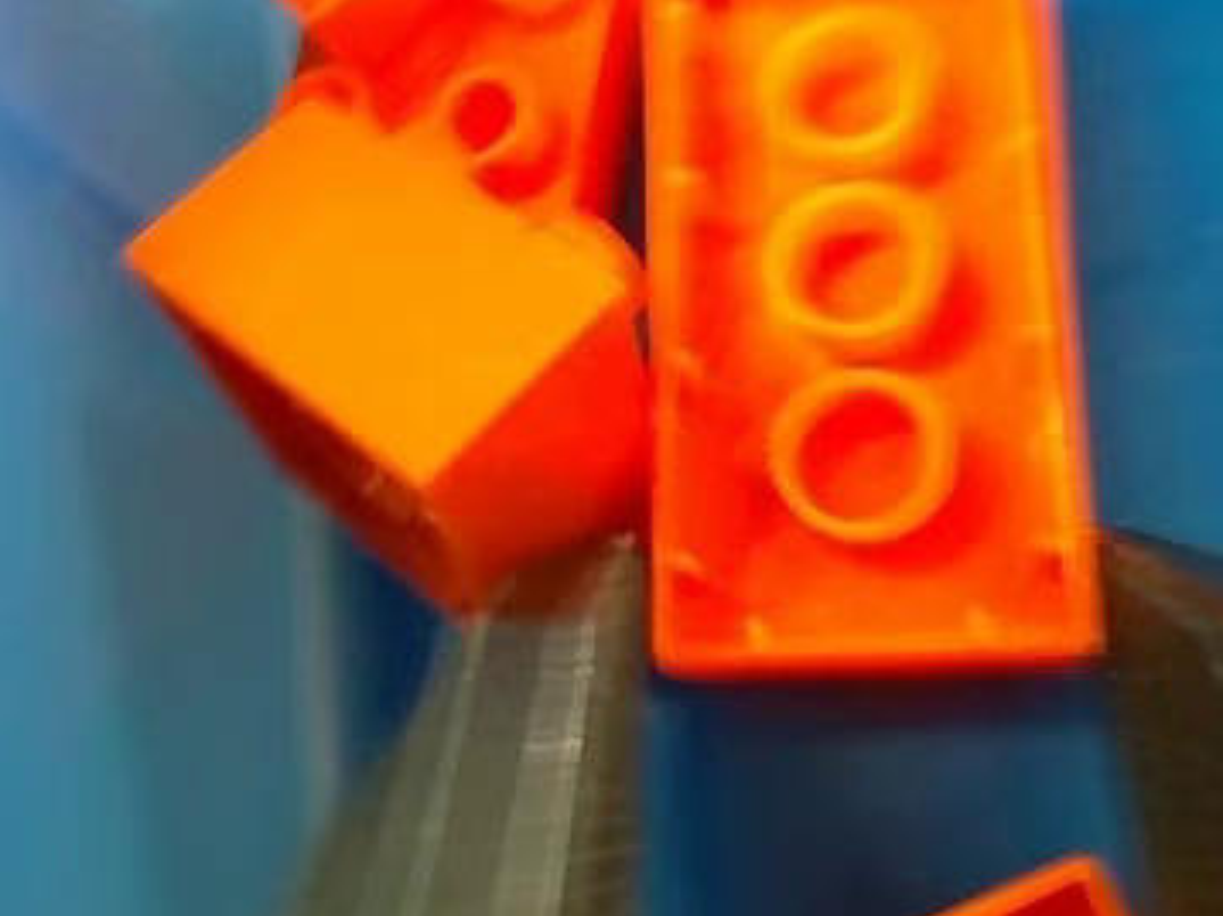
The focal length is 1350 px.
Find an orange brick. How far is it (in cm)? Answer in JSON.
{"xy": [872, 463], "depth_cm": 10.2}
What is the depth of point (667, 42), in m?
0.115
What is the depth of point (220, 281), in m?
0.095
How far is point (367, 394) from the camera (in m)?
0.089
